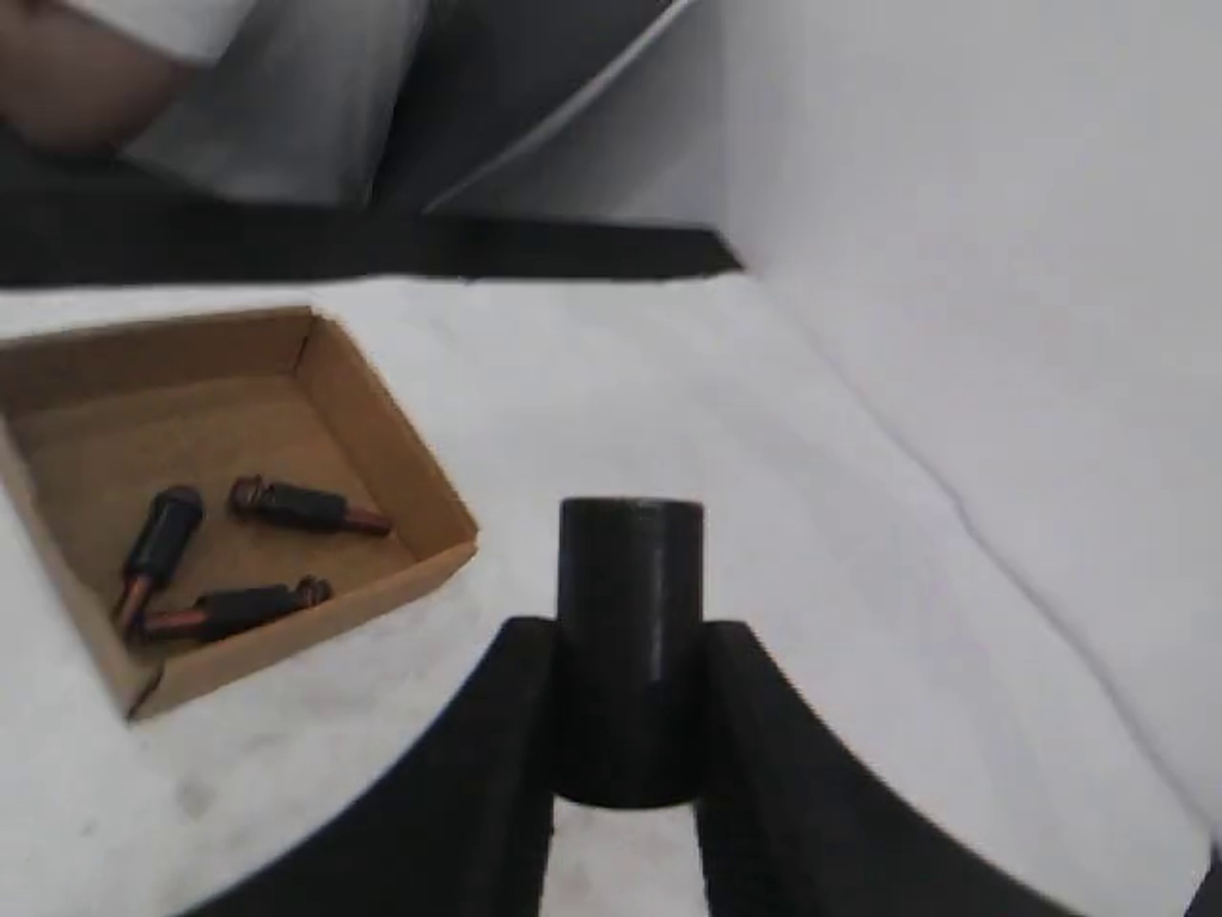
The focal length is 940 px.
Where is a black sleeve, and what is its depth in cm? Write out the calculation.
Position in the image: (631, 566)
Edge pixels: (630, 499), (630, 807)
Apparent span = 807 - 499 = 308 px
Physical span ~ 3.2 cm
Depth = focal length * physical span / apparent span = 940 * 3.2 / 308 = 9.8 cm
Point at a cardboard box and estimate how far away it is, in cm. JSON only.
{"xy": [384, 411], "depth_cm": 46.4}
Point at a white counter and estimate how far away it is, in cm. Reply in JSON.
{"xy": [800, 497], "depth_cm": 69.7}
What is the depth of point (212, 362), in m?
0.457
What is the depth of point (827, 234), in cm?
83.7
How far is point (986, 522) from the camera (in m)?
0.772
